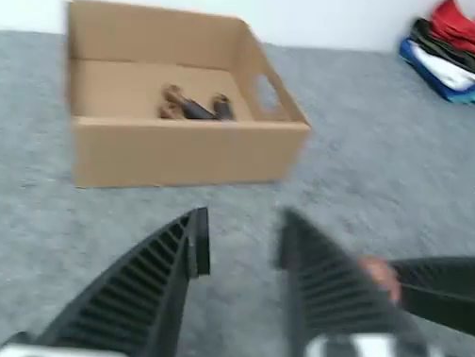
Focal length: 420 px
Please work out how wide the box seen at (x=128, y=51) is. Measure in mm.
=> 205
Estimate the camera's range to the box seen at (x=128, y=51). Measure in mm.
=> 463
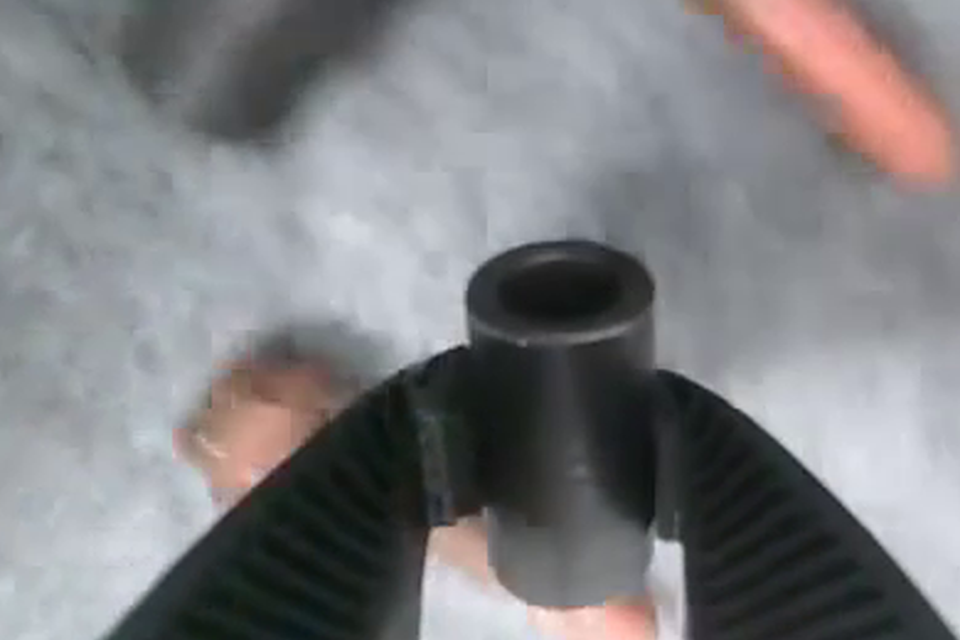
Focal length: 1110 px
Please work out how wide the smooth black tubular sleeve seen at (x=574, y=395) is. Measure in mm.
=> 18
Estimate the camera's range to the smooth black tubular sleeve seen at (x=574, y=395). Measure in mm.
=> 108
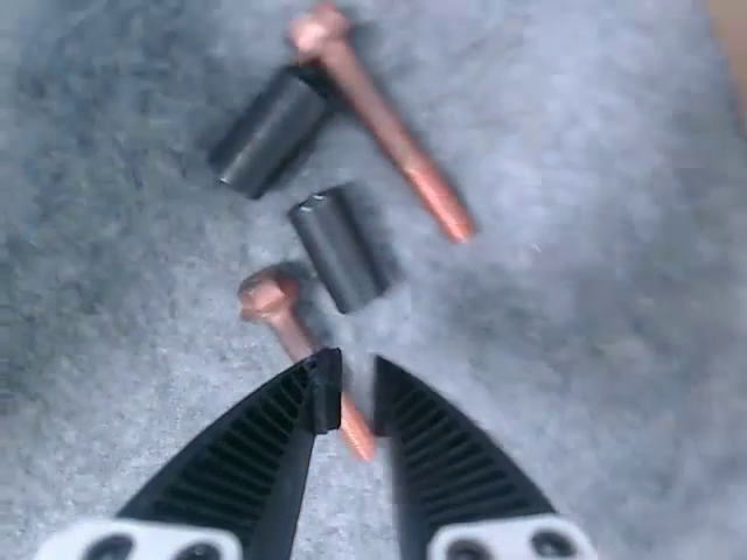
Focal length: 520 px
Estimate the camera's range to the smooth black tubular sleeve seen at (x=328, y=230). Measure in mm.
=> 146
